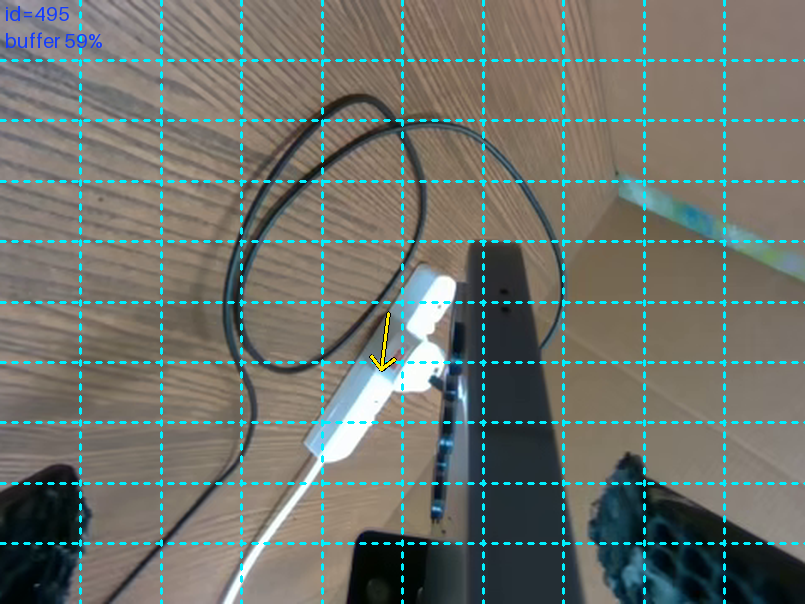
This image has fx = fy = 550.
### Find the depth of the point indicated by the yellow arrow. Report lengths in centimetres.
47.6 centimetres

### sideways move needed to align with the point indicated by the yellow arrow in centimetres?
right: 2.6 centimetres

